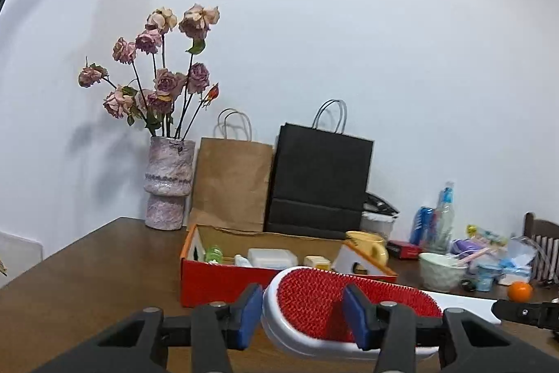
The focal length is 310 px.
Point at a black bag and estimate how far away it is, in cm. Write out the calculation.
Position in the image: (318, 178)
Endpoints: (274, 161), (368, 175)
Apparent size = sqrt((368 - 274)^2 + (175 - 161)^2) = 95 px
Real size ≈ 25.9 cm
Depth = focal length * real size / apparent size = 310 * 25.9 / 95 = 84.5 cm
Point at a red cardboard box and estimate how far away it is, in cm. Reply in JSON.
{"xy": [205, 283], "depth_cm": 38.6}
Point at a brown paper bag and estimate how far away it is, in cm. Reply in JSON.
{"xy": [232, 170], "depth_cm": 80.8}
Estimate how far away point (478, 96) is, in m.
0.978
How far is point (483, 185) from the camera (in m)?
1.045
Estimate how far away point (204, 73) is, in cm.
63.4
